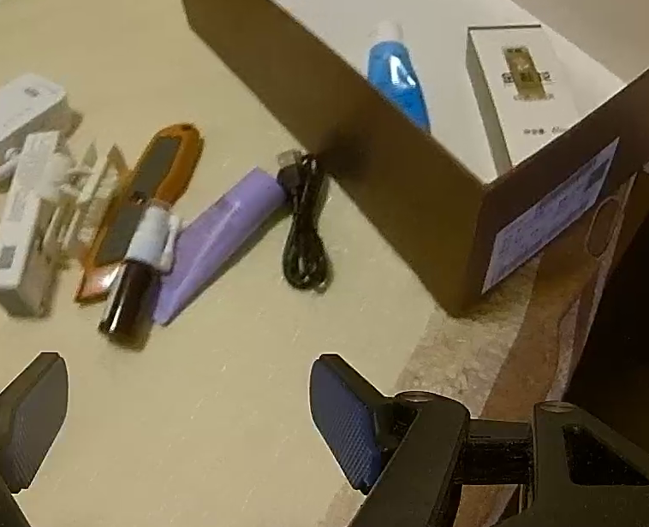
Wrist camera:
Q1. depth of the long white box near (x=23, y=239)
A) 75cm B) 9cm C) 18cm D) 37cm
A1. D)

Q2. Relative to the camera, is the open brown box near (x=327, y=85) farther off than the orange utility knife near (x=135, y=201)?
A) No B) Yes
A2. A)

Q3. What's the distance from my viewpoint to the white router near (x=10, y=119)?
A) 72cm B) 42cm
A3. B)

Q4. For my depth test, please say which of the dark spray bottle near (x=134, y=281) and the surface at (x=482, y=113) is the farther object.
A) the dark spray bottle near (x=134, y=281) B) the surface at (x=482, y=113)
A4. B)

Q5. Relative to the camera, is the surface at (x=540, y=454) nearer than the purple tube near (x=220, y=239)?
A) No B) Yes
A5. B)

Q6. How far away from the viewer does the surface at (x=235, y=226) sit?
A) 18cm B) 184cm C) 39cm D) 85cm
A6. C)

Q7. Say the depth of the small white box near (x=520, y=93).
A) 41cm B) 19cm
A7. A)

